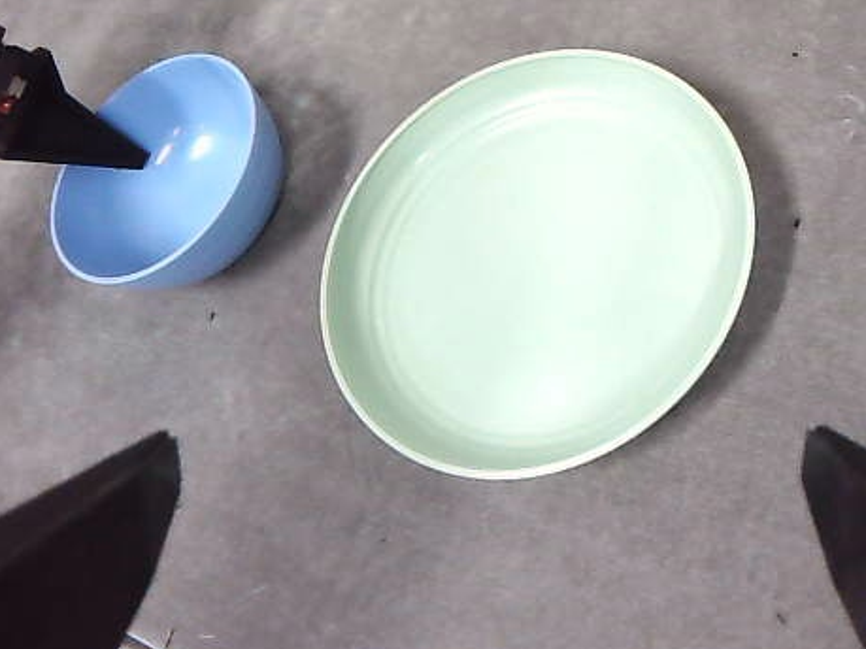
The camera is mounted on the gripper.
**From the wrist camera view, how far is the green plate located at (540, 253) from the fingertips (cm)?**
26.4 centimeters

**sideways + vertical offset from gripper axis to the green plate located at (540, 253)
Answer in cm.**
Right 2.2 centimeters; down 6.8 centimeters

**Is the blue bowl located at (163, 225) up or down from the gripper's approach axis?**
Down

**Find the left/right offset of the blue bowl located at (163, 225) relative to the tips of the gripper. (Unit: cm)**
Left 19.1 centimeters

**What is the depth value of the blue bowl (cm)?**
49.8 centimeters

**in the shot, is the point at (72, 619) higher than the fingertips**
No

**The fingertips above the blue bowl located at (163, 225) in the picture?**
No

